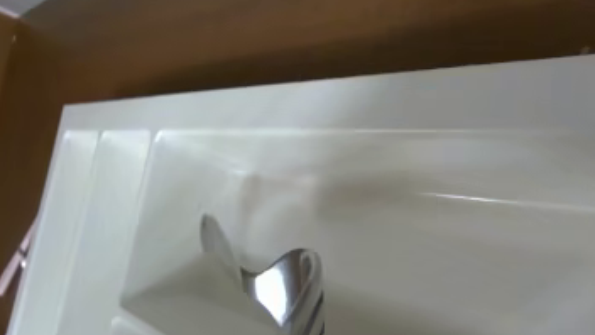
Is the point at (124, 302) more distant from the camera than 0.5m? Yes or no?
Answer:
no
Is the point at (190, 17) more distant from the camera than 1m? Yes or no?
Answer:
no
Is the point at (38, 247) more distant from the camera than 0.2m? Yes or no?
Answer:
yes
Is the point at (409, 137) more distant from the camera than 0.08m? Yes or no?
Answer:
yes
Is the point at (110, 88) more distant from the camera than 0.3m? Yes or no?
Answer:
yes
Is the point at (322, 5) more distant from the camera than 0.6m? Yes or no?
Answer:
no
